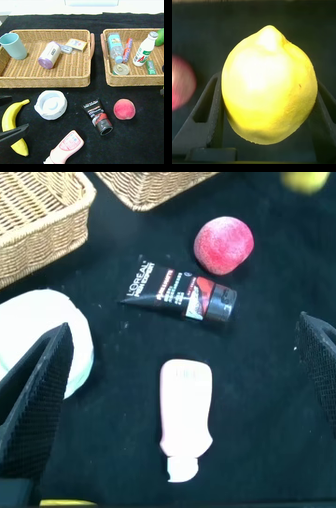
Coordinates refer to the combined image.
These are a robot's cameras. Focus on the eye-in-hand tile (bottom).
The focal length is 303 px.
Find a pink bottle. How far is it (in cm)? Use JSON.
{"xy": [185, 409], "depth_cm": 29.1}
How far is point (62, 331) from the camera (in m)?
0.11
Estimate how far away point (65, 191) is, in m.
0.34
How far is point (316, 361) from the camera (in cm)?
10.4
